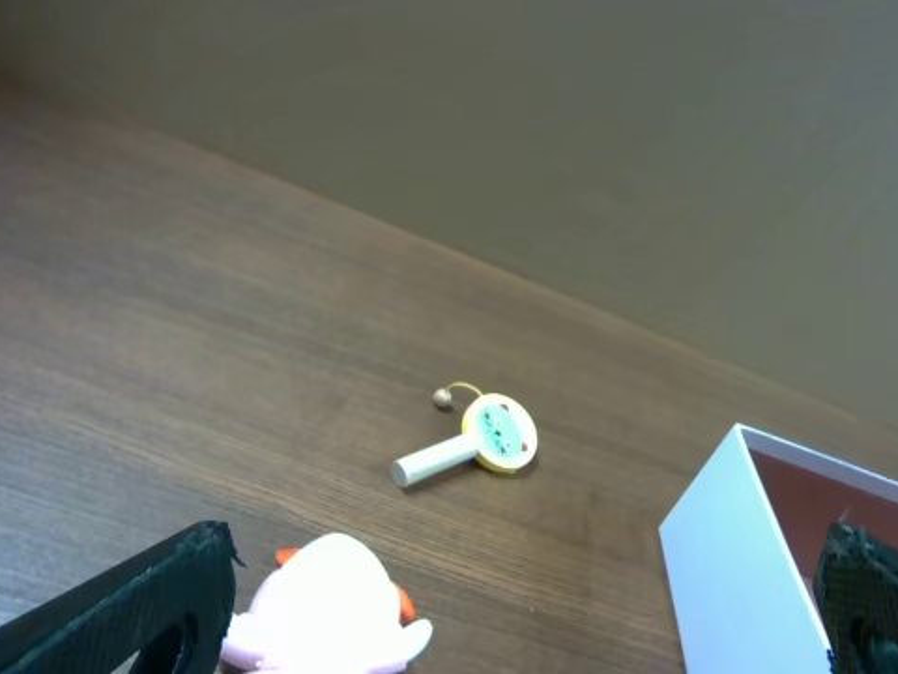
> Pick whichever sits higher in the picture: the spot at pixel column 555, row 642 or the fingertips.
the fingertips
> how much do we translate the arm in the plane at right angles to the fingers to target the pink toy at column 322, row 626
2.8 in to the left / 4.2 in down
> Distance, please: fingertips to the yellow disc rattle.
10.7 in
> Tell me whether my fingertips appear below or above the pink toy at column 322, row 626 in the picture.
above
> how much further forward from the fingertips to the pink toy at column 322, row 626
2.8 in
